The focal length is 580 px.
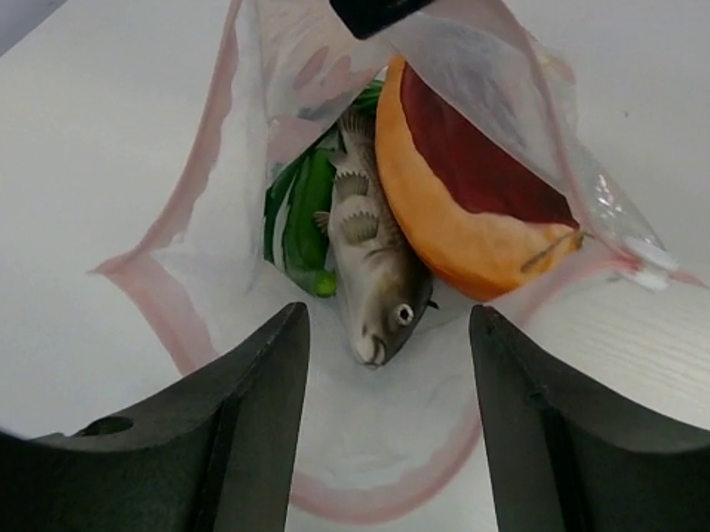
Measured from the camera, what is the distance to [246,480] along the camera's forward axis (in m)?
0.090

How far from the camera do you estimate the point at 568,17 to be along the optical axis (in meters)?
0.436

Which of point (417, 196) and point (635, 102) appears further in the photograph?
point (635, 102)

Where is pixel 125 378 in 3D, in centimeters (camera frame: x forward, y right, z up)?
(35.0, -13.3, -6.5)

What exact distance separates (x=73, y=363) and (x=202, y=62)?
0.261 meters

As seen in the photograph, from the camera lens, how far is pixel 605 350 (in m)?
0.303

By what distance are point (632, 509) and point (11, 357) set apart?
0.400m

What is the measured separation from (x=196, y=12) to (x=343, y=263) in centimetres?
34.3

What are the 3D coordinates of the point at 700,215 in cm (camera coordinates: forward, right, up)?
(33.2, 20.9, 3.0)

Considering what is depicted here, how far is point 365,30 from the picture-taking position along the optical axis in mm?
127

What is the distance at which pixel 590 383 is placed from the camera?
9.3 cm

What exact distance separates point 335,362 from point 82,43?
396 millimetres

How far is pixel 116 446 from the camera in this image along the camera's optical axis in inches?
2.50

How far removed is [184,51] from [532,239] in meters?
0.380

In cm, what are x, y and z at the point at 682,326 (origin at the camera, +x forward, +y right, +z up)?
(30.1, 17.9, -3.3)

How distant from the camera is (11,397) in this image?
359mm

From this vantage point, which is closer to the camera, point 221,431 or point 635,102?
point 221,431

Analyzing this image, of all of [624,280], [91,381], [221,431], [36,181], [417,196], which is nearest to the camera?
[221,431]

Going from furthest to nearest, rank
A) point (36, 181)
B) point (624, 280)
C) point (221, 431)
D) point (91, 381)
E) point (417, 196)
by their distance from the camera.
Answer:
1. point (36, 181)
2. point (91, 381)
3. point (624, 280)
4. point (417, 196)
5. point (221, 431)

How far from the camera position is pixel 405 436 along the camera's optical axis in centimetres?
30.2

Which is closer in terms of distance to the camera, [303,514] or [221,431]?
[221,431]

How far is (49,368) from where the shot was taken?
36.3cm

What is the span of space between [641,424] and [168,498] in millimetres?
58
